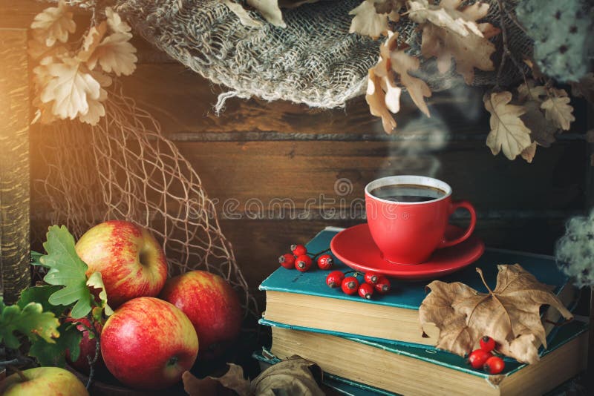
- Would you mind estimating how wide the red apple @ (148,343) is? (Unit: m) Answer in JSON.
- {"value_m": 0.075}
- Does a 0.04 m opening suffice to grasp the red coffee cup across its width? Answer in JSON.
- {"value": false}
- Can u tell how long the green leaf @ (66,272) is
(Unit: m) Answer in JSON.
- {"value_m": 0.079}
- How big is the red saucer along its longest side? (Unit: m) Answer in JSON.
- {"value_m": 0.129}
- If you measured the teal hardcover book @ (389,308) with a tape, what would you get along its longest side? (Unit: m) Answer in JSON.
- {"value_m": 0.257}
